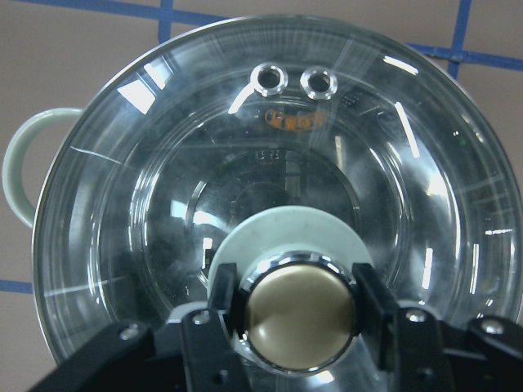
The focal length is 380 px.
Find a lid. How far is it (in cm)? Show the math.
Pixel: (248, 116)
Endpoints: (41, 199), (506, 158)
Size in pixels = sqrt((506 - 41)^2 + (199 - 158)^2) = 467 px
Physical size: about 20.9 cm
Distance = focal length * physical size / size in pixels = 380 * 20.9 / 467 = 17.0 cm
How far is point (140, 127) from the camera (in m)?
0.17
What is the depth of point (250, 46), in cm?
16.9
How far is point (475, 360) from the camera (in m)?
0.10
